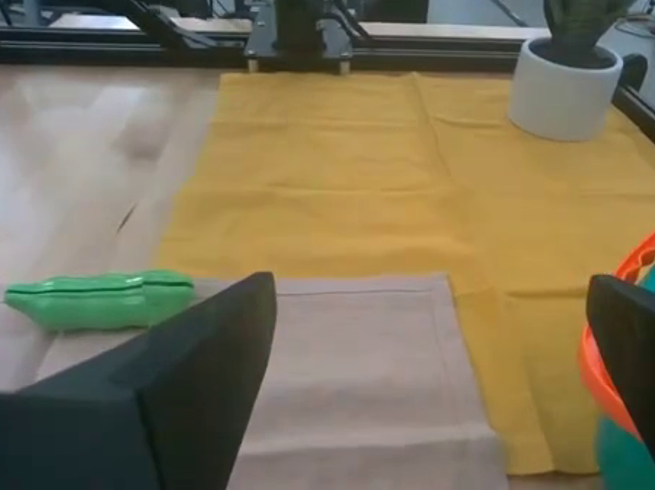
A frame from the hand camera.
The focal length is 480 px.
Q1. Where along the depth axis is the green cabbage-like toy, counting from the camera in cm? Digits only.
A1. 25

Q2. Which way, and how far, should the hand shift sideways to be centered on the green cabbage-like toy in cm?
A2. 16 left

